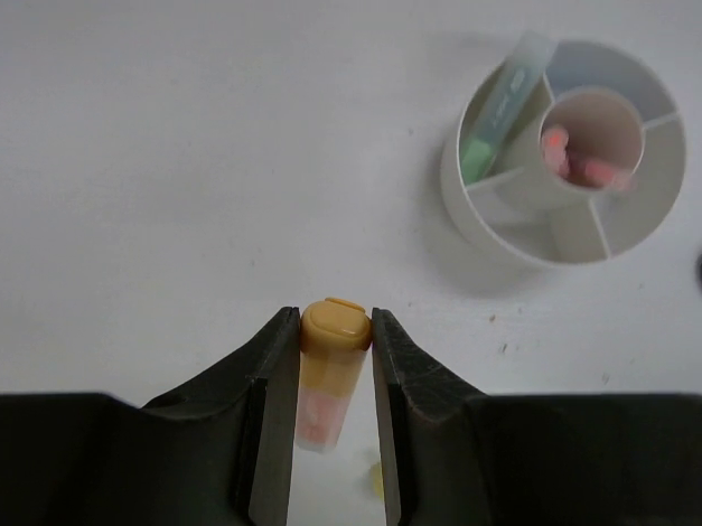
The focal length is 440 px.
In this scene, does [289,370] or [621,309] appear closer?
[289,370]

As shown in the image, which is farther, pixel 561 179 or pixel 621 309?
pixel 621 309

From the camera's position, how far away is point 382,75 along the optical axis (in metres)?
0.378

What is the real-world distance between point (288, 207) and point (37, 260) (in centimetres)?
22.1

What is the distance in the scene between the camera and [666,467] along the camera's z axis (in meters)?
0.031

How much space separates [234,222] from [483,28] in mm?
272

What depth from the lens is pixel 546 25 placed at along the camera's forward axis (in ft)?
1.236

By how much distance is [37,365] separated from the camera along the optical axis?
0.374 meters

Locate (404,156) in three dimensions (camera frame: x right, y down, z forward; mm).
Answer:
(46, -91, 375)

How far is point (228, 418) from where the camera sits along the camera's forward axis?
61mm

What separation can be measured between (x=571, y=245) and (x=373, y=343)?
0.218 metres

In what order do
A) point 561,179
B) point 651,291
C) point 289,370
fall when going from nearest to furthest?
1. point 289,370
2. point 561,179
3. point 651,291

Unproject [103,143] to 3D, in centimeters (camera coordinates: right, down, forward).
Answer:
(-21.4, -10.3, 37.9)

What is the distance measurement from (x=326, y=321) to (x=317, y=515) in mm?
302

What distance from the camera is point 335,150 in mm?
376

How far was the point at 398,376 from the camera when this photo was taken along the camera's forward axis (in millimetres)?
86

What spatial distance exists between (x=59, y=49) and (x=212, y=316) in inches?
10.52

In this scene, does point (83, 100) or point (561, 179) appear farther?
point (83, 100)

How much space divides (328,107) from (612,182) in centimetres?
22.9

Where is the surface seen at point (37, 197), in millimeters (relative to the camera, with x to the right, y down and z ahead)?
(-271, -57, 378)

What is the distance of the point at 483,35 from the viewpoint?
0.377 m

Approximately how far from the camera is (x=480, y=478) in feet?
0.108

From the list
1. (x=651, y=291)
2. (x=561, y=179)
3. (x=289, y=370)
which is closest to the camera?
(x=289, y=370)
